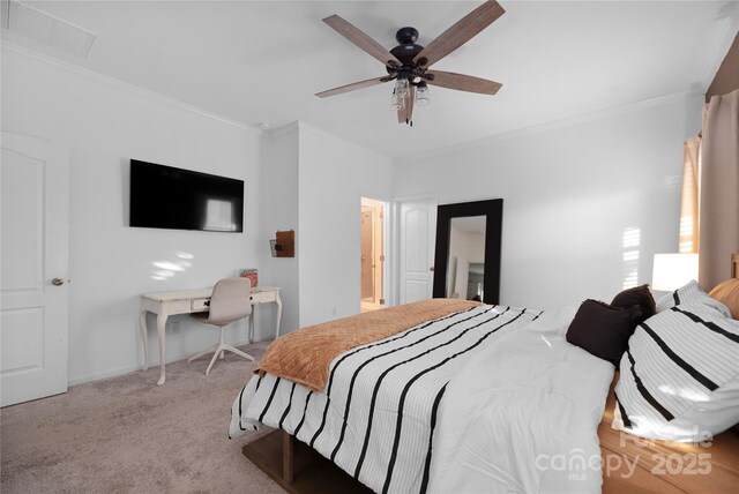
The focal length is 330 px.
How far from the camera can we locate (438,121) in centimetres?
374

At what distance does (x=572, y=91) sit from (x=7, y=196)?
184 inches

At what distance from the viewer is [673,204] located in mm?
3092

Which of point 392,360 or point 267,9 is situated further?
point 267,9

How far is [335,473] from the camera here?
1628mm

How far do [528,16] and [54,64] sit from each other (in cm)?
356

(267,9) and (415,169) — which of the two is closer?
(267,9)

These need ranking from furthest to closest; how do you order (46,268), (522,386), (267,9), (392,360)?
(46,268) → (267,9) → (392,360) → (522,386)

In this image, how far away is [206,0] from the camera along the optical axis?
1.96m

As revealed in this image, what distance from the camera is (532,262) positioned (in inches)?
154

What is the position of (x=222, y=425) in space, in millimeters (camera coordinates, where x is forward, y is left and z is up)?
(2148, 966, -1170)

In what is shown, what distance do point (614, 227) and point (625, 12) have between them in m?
2.11

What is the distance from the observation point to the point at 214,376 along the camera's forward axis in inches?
115

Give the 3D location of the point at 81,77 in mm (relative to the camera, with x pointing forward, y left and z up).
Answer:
(2766, 2432, 1428)

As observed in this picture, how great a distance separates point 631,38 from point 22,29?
4194mm

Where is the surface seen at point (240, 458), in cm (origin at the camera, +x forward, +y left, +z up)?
(180, 71, -117)

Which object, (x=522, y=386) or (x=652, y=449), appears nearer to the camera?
(x=652, y=449)

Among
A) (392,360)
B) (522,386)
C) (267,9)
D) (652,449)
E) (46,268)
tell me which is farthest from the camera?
(46,268)

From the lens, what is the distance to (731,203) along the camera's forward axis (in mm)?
2145

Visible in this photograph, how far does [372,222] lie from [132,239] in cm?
424

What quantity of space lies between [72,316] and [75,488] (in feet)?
5.52

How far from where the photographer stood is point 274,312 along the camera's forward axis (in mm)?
4117

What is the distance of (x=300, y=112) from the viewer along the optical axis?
354 cm
